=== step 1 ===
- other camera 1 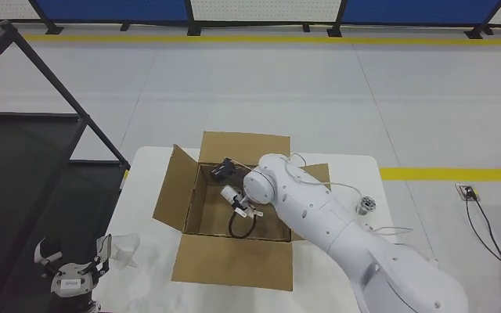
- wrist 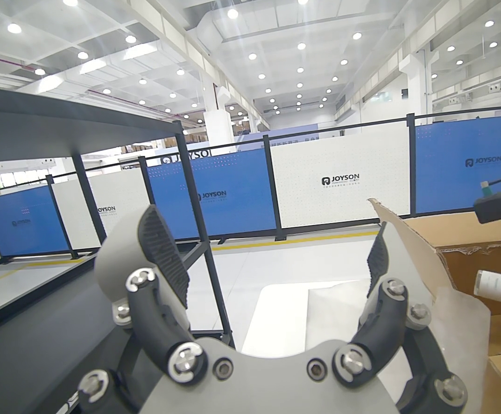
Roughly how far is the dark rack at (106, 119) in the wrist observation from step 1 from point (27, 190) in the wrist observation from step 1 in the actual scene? Approximately 3.75 m
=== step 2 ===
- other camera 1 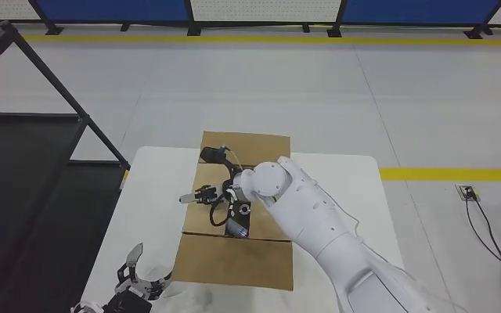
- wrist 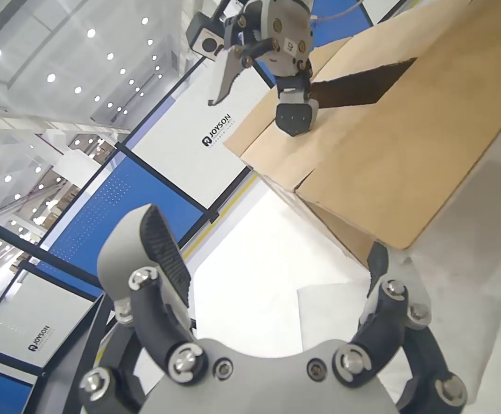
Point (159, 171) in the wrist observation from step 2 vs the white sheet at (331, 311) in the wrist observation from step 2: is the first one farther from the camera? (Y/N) Y
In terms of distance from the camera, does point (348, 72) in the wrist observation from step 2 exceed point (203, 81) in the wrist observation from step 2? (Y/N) N
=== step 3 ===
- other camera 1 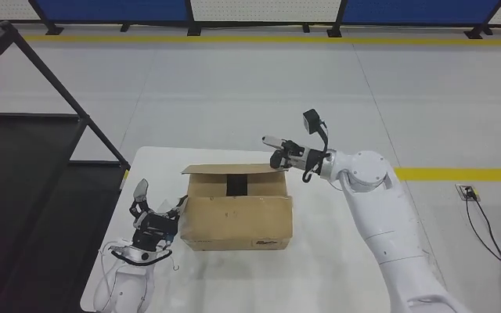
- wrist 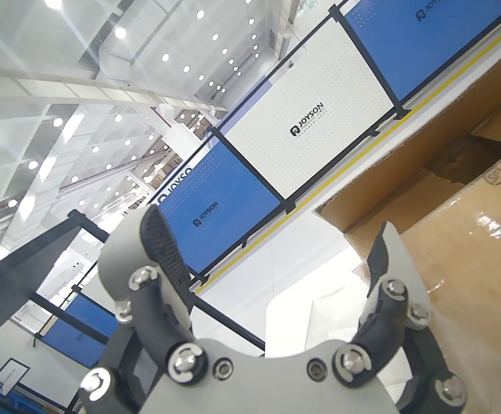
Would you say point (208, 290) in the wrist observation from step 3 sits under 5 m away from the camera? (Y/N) Y
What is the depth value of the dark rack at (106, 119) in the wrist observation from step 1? Approximately 0.40 m
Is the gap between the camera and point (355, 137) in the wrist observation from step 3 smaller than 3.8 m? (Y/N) Y
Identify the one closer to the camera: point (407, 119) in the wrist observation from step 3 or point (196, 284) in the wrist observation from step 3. Point (407, 119) in the wrist observation from step 3
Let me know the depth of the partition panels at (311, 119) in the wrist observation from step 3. Approximately 2.11 m
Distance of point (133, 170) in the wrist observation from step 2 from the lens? Approximately 2.20 m
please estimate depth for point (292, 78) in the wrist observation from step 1 Approximately 5.54 m
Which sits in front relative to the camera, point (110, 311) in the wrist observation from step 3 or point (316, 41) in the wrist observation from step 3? Point (316, 41) in the wrist observation from step 3
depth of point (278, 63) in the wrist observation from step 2 Approximately 0.24 m
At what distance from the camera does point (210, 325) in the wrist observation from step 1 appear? Approximately 1.38 m
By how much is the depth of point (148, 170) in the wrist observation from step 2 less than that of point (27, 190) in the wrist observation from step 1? 0.78 m
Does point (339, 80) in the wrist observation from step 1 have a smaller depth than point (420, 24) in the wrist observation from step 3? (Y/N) N
